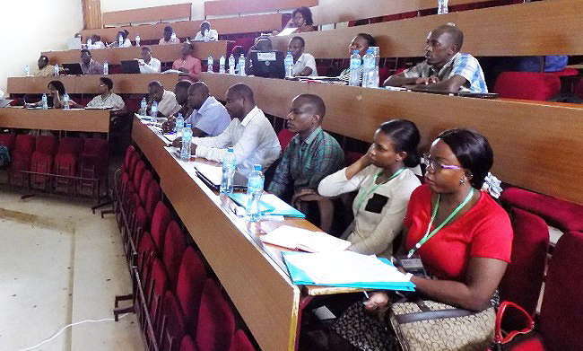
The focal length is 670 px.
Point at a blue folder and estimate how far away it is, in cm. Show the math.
Location: (377, 285)
Edges: (288, 270), (414, 288)
Apparent size = √((414 - 288)² + (288 - 270)²) = 127 px
Actual size ≈ 33.7 cm
Distance = focal length · actual size / apparent size = 670 · 33.7 / 127 = 177.8 cm
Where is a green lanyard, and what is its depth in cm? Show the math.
Location: (440, 225)
Edges: (407, 256), (473, 188)
Apparent size = √((473 - 407)² + (256 - 188)²) = 95 px
Actual size ≈ 28.9 cm
Distance = focal length · actual size / apparent size = 670 · 28.9 / 95 = 203.8 cm
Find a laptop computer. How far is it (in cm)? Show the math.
Location: (217, 176)
Edges: (195, 169), (246, 185)
Apparent size = √((246 - 195)² + (185 - 169)²) = 53 px
Actual size ≈ 23.6 cm
Distance = focal length · actual size / apparent size = 670 · 23.6 / 53 = 298.3 cm
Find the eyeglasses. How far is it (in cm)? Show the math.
Location: (438, 164)
Edges: (423, 160), (462, 168)
Apparent size = √((462 - 423)² + (168 - 160)²) = 40 px
Actual size ≈ 11.8 cm
Distance = focal length · actual size / apparent size = 670 · 11.8 / 40 = 197.7 cm
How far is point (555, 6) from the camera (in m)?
2.737
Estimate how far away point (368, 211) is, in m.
2.435
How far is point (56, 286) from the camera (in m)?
3.765
